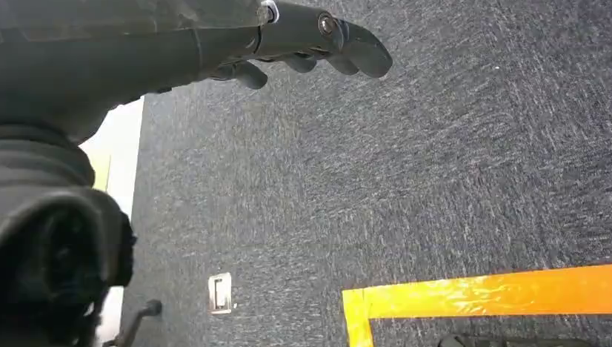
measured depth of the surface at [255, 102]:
41.3 in
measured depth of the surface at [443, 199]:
22.7 in
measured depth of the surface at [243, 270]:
37.0 in
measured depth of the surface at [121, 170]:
64.9 in
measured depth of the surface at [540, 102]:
19.8 in
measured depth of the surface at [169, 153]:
56.0 in
